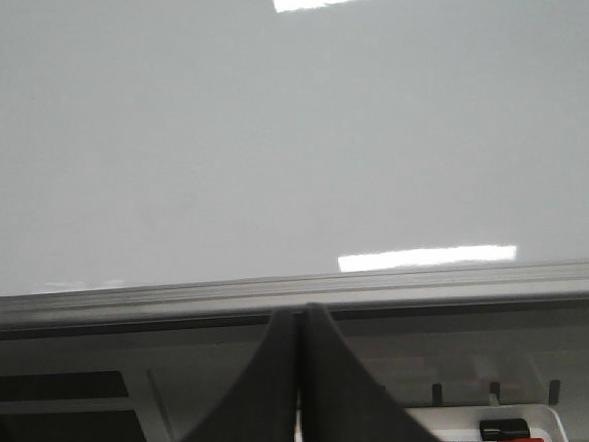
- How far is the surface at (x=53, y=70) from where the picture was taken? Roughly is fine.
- 34 centimetres
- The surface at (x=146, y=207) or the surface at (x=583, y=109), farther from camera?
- the surface at (x=146, y=207)
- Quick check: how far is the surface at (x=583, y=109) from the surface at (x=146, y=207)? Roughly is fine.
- 26 centimetres
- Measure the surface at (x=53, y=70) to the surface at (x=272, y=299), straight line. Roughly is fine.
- 21 centimetres
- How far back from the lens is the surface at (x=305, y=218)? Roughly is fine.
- 30 centimetres
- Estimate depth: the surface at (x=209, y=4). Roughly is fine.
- 32 centimetres
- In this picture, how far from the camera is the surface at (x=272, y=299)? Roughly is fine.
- 29 centimetres
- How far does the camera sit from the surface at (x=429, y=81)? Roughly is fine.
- 29 centimetres
